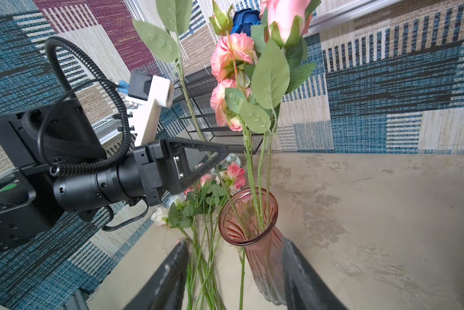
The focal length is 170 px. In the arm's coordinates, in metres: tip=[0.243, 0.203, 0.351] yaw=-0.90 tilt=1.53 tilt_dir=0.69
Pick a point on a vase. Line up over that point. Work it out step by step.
Vase: pixel (233, 228)
Spot straight below the gripper: below the picture
Error right in the picture ≈ -0.057 m
Error up in the picture ≈ 0.136 m
Picture right, in the arm's axes = (cos(yaw), sin(yaw)) = (cos(-0.90), sin(-0.90)) = (0.622, -0.783)
Picture up, in the arm's axes = (-sin(yaw), cos(yaw)) = (0.783, 0.622)
Move = error right * picture right + error up * picture up = -0.057 * (0.622, -0.783) + 0.136 * (0.783, 0.622) = (0.071, 0.129) m
Goal = tip + move = (0.243, 0.203) + (0.071, 0.129) = (0.314, 0.332) m
Distance to move = sqrt(0.071^2 + 0.129^2) = 0.147 m
Lined up to begin with (within 0.02 m)? 0.147 >= 0.02, so no
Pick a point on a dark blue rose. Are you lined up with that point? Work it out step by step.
Dark blue rose: pixel (247, 17)
Spot straight below the gripper: below the picture
Error right in the picture ≈ 0.070 m
Error up in the picture ≈ 0.281 m
Picture right, in the arm's axes = (cos(yaw), sin(yaw)) = (cos(-0.90), sin(-0.90)) = (0.622, -0.783)
Picture up, in the arm's axes = (-sin(yaw), cos(yaw)) = (0.783, 0.622)
Move = error right * picture right + error up * picture up = 0.070 * (0.622, -0.783) + 0.281 * (0.783, 0.622) = (0.264, 0.120) m
Goal = tip + move = (0.243, 0.203) + (0.264, 0.120) = (0.507, 0.323) m
Distance to move = sqrt(0.264^2 + 0.120^2) = 0.290 m
Lined up (within 0.02 m)? 0.290 >= 0.02, so no
